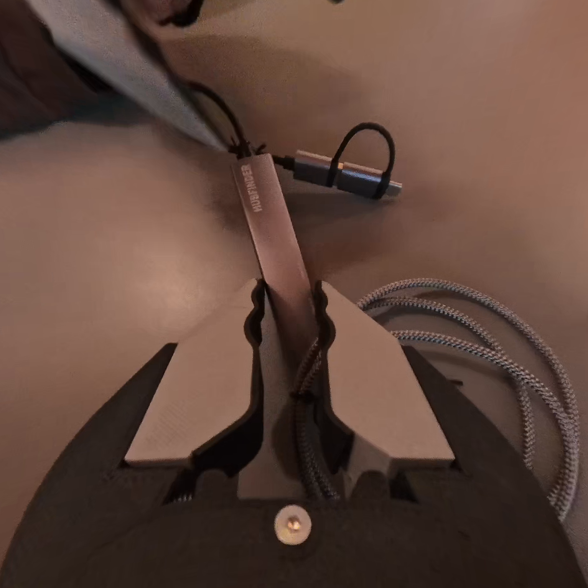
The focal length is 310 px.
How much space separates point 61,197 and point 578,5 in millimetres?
341

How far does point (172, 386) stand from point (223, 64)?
0.235m

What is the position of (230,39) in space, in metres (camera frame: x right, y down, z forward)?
(-0.045, -0.179, 0.232)

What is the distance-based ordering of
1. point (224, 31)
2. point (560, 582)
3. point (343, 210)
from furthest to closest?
point (224, 31) → point (343, 210) → point (560, 582)

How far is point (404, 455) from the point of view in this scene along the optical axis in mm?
62

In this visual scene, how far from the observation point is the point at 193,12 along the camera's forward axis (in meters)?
0.190

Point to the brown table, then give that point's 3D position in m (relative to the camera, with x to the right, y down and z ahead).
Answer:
[481,64], at (0.111, -0.135, 0.194)

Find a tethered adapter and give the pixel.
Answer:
(345, 175)

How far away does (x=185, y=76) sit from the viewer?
227mm

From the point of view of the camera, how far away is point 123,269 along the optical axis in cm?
18.5

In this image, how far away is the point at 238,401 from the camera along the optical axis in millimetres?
74

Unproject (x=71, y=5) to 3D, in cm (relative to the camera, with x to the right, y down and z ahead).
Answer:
(-7.0, -9.0, 10.3)

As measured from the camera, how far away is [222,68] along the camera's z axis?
0.736ft

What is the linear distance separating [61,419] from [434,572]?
0.189 meters

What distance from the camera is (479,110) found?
0.184m

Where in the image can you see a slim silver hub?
(268, 219)

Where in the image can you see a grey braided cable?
(545, 391)

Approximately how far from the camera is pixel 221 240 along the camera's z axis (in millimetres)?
181

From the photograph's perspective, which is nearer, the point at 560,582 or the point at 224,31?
the point at 560,582

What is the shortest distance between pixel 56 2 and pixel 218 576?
159 mm

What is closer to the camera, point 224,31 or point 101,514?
point 101,514
